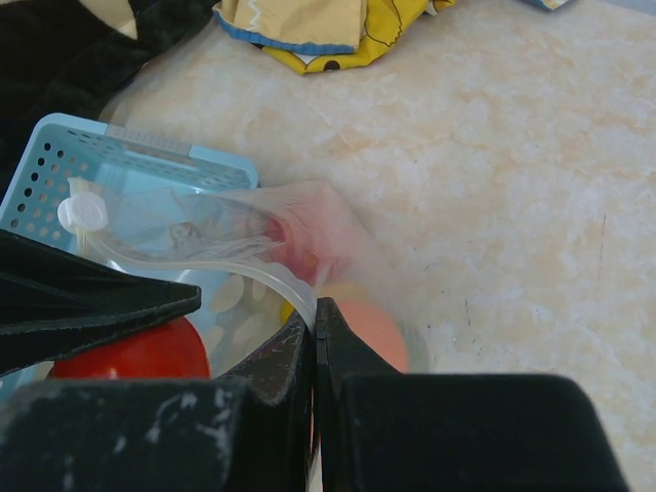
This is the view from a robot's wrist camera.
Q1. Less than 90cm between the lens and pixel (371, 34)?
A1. Yes

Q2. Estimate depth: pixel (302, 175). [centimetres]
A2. 41.4cm

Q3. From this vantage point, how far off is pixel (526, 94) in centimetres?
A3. 41.6cm

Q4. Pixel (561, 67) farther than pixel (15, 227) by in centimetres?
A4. 6.8cm

